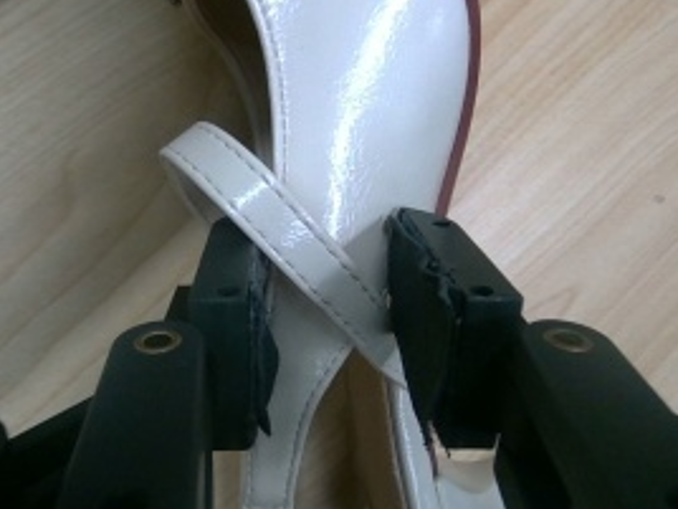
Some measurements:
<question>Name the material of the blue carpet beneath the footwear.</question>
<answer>No blue carpet; it's a light wood-look surface</answer>
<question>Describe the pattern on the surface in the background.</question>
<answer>light wood grain</answer>
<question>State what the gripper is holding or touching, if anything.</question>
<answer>glossy off-white footwear, around its strap</answer>
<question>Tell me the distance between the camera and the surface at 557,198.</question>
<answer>19.3 cm</answer>
